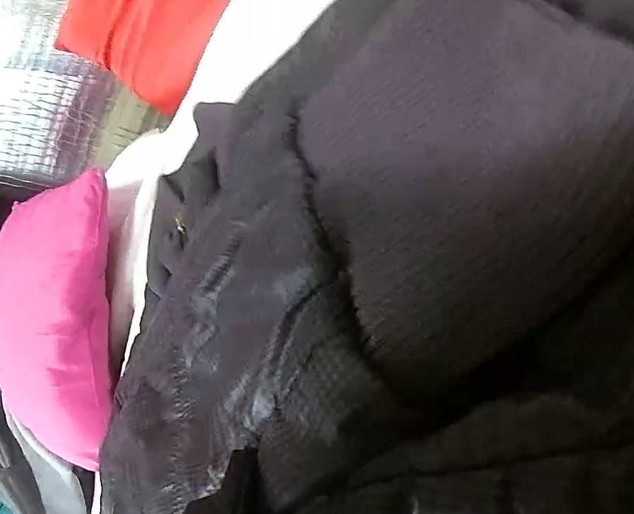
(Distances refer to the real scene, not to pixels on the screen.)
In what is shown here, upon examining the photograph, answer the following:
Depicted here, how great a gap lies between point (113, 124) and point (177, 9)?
0.427m

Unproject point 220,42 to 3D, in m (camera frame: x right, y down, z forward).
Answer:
(-0.103, -0.249, 0.447)

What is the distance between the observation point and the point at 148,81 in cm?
62.6

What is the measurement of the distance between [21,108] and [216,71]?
2.102ft

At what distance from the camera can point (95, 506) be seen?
0.567m

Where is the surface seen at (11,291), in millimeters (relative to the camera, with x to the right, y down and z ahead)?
(-414, 27, 491)

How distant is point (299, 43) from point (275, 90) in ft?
0.103

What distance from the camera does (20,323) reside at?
1.536 feet

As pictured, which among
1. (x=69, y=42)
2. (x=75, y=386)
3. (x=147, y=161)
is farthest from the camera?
(x=69, y=42)

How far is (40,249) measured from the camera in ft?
1.476

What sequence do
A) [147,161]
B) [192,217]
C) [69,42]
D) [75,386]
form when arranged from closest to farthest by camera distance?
[192,217] < [75,386] < [147,161] < [69,42]

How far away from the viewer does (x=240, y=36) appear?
1.291 ft

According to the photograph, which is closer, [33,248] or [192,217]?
[192,217]

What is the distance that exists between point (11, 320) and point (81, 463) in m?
0.220

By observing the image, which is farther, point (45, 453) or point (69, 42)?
point (69, 42)

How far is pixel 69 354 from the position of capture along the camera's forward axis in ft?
1.434

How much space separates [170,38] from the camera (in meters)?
0.573

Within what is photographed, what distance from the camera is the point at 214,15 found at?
533mm

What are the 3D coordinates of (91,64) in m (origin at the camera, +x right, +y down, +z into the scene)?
(-0.451, -0.428, 0.764)

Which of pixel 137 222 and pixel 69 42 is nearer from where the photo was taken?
pixel 137 222

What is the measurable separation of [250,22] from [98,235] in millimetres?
274

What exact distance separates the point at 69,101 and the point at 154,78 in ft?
1.109

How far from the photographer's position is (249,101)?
26.3cm
